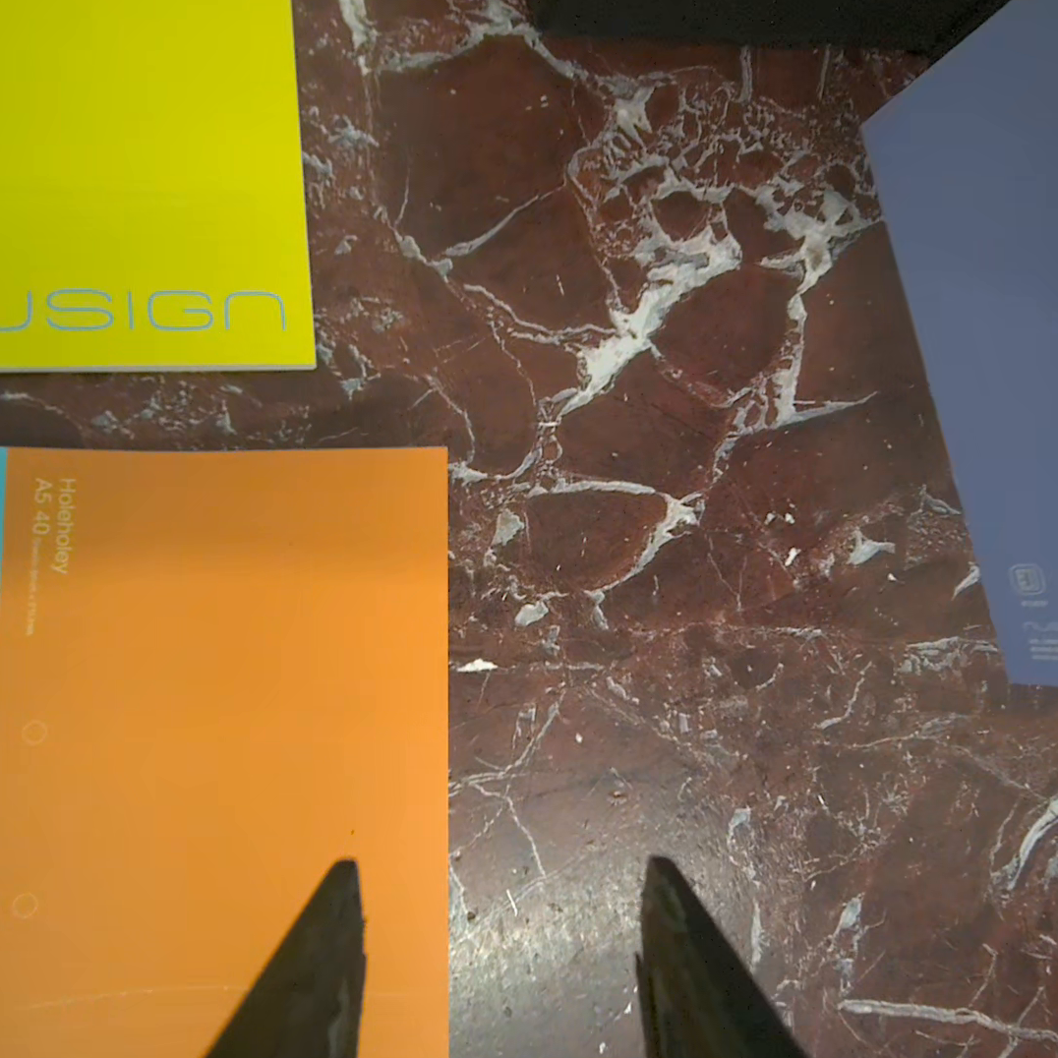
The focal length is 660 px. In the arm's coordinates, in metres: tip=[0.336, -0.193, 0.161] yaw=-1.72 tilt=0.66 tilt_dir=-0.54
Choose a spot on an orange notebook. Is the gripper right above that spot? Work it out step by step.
Orange notebook: at (211, 741)
Going straight down, the gripper lands at: (392, 738)
Error right in the picture ≈ -0.054 m
Error up in the picture ≈ -0.001 m
Picture right, in the arm's axes = (cos(yaw), sin(yaw)) = (cos(-1.72), sin(-1.72)) = (-0.149, -0.989)
Picture up, in the arm's axes = (-sin(yaw), cos(yaw)) = (0.989, -0.149)
Move = error right * picture right + error up * picture up = -0.054 * (-0.149, -0.989) + (-0.001) * (0.989, -0.149) = (0.007, 0.054) m
Goal = tip + move = (0.336, -0.193) + (0.007, 0.054) = (0.343, -0.139) m
Length of the move = sqrt(0.007^2 + 0.054^2) = 0.054 m
Lined up (within 0.02 m)? 0.054 >= 0.02, so no
